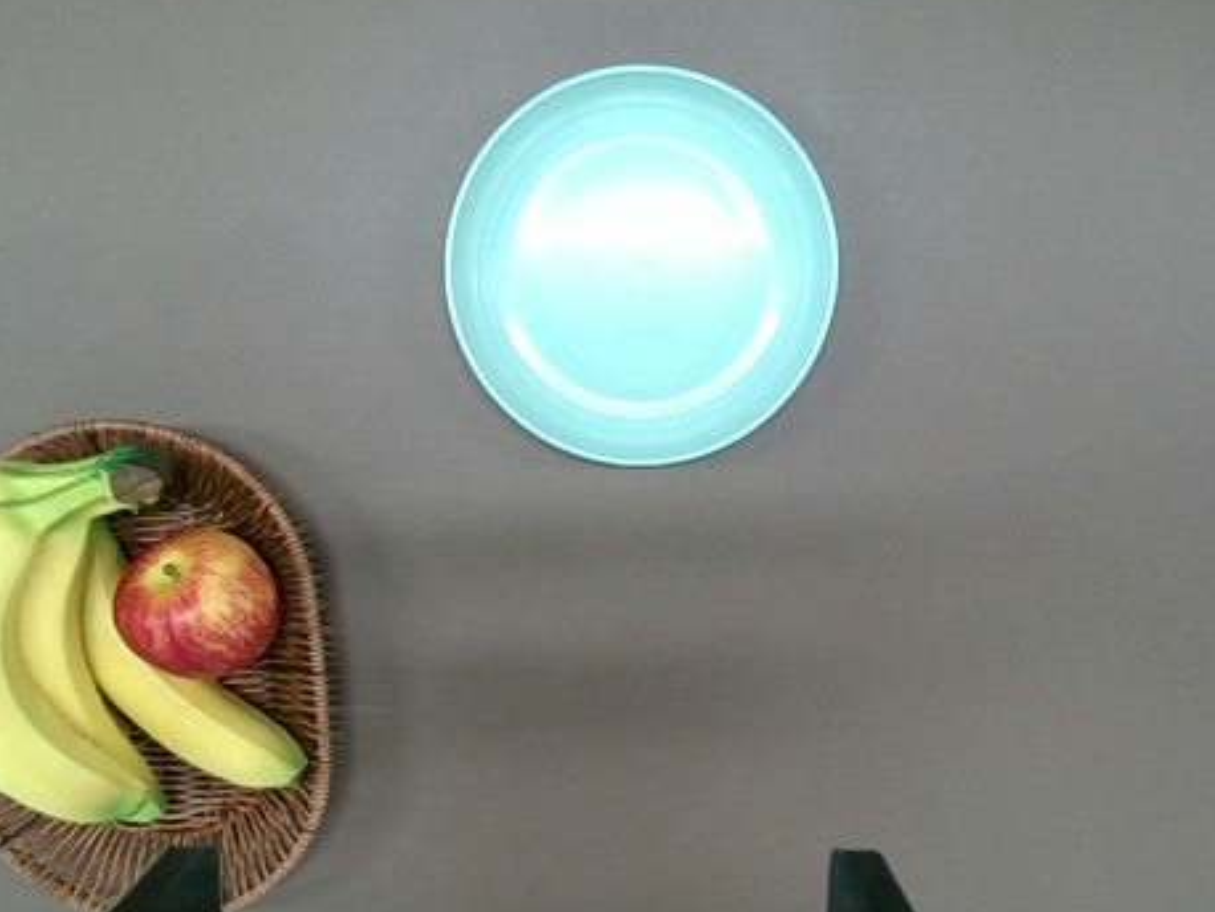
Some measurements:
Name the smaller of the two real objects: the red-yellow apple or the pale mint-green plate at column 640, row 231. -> the red-yellow apple
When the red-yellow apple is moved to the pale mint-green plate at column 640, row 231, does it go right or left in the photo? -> right
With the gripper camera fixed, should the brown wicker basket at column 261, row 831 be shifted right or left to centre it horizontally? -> right
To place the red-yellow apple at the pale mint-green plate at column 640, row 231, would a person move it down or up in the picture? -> up
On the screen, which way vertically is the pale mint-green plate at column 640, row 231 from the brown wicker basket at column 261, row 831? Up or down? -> up
